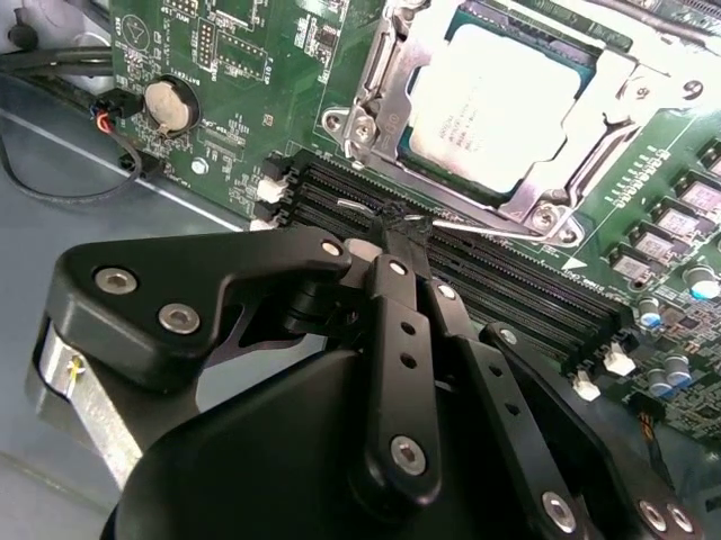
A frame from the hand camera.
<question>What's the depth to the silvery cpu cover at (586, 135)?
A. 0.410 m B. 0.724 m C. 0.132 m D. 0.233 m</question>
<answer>C</answer>
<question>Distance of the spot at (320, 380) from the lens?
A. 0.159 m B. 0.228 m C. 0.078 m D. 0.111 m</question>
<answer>C</answer>
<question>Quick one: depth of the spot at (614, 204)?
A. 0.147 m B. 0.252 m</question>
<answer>A</answer>
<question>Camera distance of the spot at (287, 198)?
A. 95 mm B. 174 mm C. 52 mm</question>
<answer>B</answer>
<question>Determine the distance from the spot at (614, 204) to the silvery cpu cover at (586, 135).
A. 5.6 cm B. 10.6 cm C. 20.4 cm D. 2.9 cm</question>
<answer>D</answer>
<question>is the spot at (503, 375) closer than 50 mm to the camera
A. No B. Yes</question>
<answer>A</answer>
